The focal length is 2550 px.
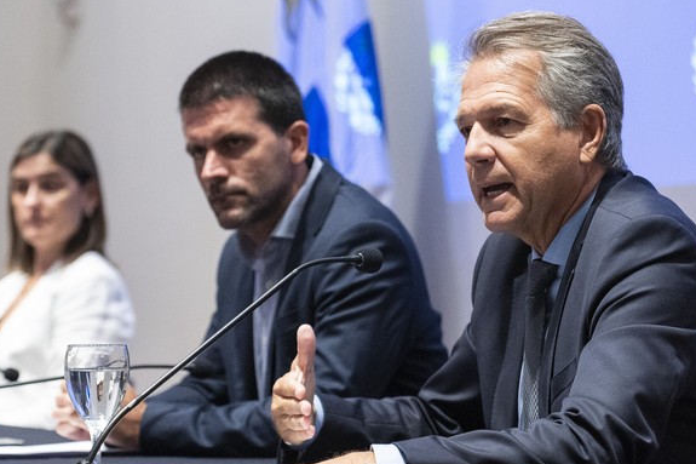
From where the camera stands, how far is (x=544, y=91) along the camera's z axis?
170 inches

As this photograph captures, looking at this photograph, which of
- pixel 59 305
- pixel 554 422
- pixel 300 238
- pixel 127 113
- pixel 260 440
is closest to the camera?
pixel 554 422

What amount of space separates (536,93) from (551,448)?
3.49ft

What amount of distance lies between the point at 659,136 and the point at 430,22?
1.99 meters

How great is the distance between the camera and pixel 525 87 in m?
4.34

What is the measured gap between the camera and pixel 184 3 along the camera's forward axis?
10896mm

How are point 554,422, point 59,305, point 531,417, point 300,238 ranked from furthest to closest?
point 59,305, point 300,238, point 531,417, point 554,422

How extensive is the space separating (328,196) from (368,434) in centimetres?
165

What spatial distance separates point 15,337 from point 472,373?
346 centimetres

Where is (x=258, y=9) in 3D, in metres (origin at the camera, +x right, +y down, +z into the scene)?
(-0.35, -0.86, 9.87)

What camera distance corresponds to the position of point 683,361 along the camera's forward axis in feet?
12.1

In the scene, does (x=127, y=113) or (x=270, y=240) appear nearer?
(x=270, y=240)

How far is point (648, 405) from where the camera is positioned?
11.7ft

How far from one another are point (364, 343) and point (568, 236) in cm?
138

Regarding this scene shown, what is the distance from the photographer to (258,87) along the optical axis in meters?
6.54

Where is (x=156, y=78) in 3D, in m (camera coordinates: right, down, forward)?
(-0.86, -0.69, 11.38)

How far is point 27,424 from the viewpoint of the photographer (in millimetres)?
7774

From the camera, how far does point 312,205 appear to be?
629 centimetres

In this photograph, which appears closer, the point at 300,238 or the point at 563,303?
the point at 563,303

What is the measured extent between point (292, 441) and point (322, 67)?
152 inches

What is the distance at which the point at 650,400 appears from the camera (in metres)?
3.56

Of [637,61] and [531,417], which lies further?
[637,61]

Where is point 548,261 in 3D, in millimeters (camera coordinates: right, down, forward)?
(351, 51, 4451)
